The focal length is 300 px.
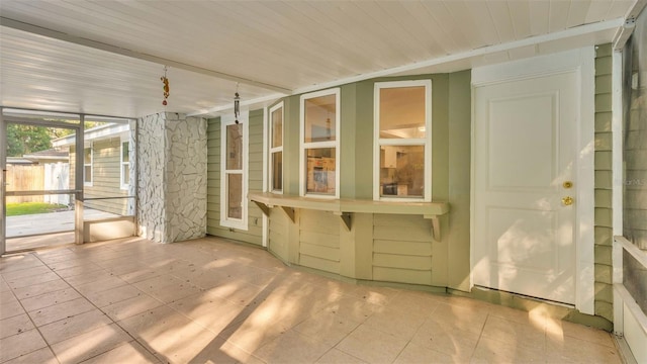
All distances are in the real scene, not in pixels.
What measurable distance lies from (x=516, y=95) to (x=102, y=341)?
163 inches

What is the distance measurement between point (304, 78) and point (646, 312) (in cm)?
349

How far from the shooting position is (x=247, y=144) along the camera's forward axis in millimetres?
5410

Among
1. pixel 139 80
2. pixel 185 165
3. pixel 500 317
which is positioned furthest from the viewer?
pixel 185 165

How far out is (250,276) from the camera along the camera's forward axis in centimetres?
380

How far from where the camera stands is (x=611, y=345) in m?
2.28

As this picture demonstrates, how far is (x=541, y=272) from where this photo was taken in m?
2.78

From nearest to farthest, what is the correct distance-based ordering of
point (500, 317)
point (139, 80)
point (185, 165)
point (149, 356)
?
point (149, 356)
point (500, 317)
point (139, 80)
point (185, 165)

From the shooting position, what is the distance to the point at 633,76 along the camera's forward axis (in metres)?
2.13

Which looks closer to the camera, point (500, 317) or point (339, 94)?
point (500, 317)

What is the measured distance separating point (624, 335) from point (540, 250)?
2.56ft

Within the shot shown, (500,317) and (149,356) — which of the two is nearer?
(149,356)

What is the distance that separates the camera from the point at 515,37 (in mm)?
2504

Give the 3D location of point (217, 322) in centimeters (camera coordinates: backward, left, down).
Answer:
(-263, 92, 123)

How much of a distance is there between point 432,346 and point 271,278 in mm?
2064

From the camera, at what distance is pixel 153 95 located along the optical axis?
4.39 m

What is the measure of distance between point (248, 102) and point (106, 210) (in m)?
3.83

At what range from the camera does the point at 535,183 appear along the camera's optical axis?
280cm

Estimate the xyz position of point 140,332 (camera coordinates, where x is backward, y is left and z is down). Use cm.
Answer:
(-247, 150, 123)

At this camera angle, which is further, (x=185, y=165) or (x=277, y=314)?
(x=185, y=165)

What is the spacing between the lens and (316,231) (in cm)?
389

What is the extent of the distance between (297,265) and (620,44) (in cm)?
387

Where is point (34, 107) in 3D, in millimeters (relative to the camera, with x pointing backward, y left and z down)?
(-4930, 4727, -1217)
